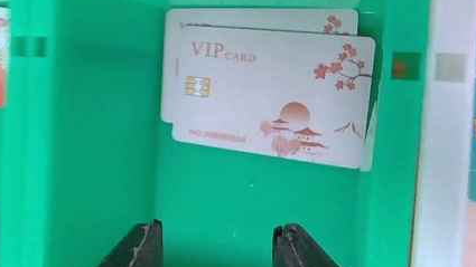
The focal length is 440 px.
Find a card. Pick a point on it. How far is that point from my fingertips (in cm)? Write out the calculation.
Where the fingertips would meet: pixel (216, 246), depth: about 9.5 cm
Card: pixel (266, 93), depth: about 19.3 cm
Ahead = object depth - fingertip depth = 19.3 - 9.5 = 9.8 cm
Right of the fingertips: about 2.2 cm
Down from the fingertips: about -3.3 cm
Straight-line distance = sqrt(ahead^2 + right^2 + down^2) = sqrt(9.8^2 + 2.2^2 + (-3.3)^2) = 10.6 cm
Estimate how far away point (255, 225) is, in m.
0.199
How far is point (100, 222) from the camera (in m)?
0.173
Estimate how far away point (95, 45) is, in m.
0.162
